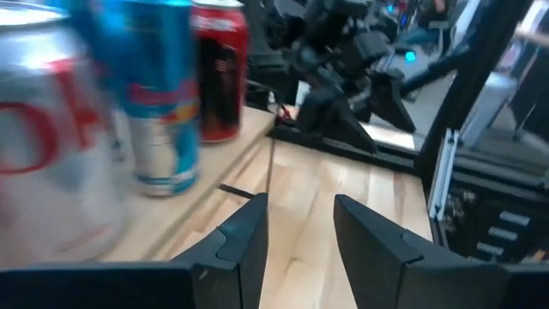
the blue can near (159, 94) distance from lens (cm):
16.5
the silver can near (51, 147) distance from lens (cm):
11.7
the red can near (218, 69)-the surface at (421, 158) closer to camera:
red can near (218, 69)
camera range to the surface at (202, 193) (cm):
21.5
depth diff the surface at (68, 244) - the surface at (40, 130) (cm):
3.0
